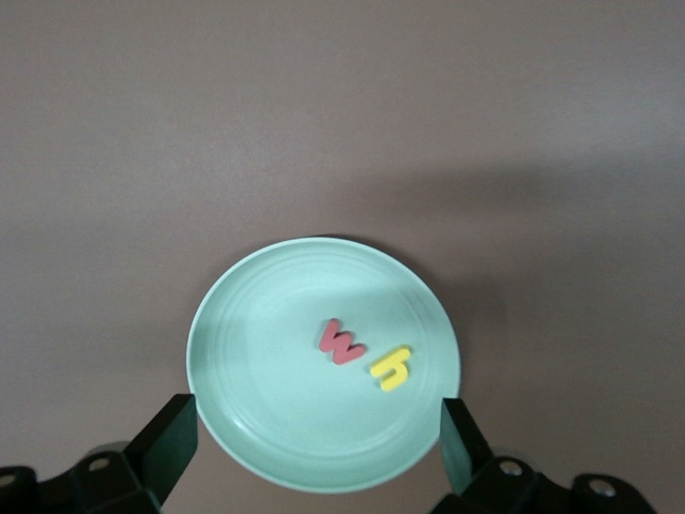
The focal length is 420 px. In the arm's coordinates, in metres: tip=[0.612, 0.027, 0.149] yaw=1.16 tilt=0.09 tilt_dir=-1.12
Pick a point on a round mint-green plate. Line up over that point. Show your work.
Round mint-green plate: pixel (310, 422)
Spot straight below the gripper: (344, 312)
Gap right in the picture ~ -0.029 m
Gap up in the picture ~ -0.092 m
Picture right, in the arm's axes = (cos(yaw), sin(yaw)) = (cos(1.16), sin(1.16)) = (0.399, 0.917)
Picture up, in the arm's axes = (-sin(yaw), cos(yaw)) = (-0.917, 0.399)
Move = gap right * picture right + gap up * picture up = -0.029 * (0.399, 0.917) + (-0.092) * (-0.917, 0.399) = (0.073, -0.063) m
Target = tip + move = (0.612, 0.027) + (0.073, -0.063) = (0.685, -0.036) m
Length of the move = sqrt(0.073**2 + (-0.063)**2) = 0.096 m
Lined up before moving (within 0.02 m)? 0.096 >= 0.02, so no
